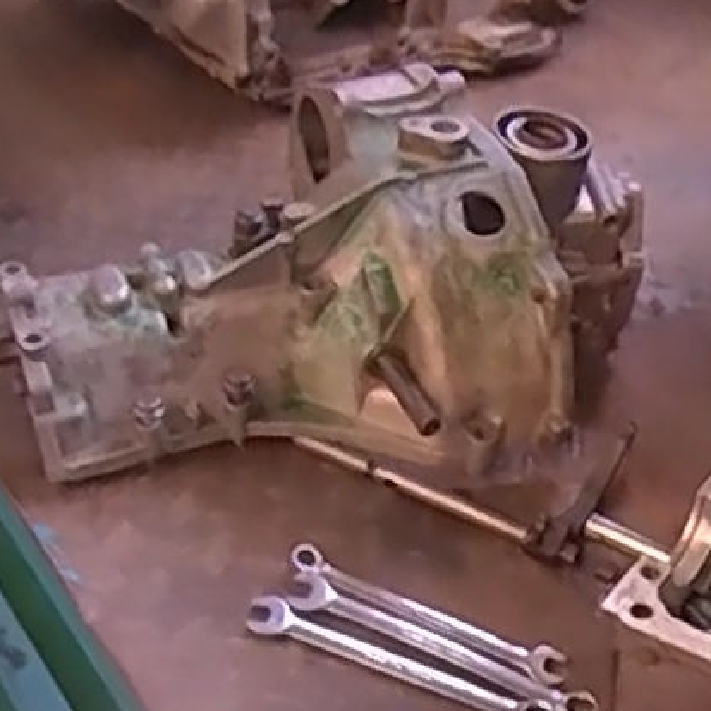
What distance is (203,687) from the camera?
0.555 meters

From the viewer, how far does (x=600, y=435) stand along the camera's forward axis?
0.701m

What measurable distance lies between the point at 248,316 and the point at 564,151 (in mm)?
222

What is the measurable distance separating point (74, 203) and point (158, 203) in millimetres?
68

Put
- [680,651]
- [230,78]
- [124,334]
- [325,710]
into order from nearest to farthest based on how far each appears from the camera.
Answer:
1. [680,651]
2. [325,710]
3. [124,334]
4. [230,78]

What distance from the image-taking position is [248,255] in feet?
2.208

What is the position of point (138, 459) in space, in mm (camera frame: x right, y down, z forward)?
(-123, 59, 661)

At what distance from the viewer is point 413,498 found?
0.663m

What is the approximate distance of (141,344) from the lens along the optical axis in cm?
65.5

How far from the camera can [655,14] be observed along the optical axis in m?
1.191

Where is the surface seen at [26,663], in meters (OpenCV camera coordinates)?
(-0.303, 0.284, 1.064)

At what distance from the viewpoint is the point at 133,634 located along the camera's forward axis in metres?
0.577

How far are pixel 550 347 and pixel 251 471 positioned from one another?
7.34 inches

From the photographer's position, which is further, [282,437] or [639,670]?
[282,437]

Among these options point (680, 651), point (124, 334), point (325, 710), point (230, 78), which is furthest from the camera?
point (230, 78)

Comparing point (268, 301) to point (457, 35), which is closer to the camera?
point (268, 301)

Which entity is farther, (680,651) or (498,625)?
(498,625)

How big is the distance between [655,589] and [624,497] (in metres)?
0.188

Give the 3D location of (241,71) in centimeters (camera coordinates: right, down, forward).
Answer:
(-9.4, -23.5, 98.7)

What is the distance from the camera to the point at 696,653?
1.522 ft

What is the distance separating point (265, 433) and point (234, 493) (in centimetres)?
4.5

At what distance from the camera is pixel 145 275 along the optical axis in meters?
0.670

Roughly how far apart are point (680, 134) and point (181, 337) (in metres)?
0.549
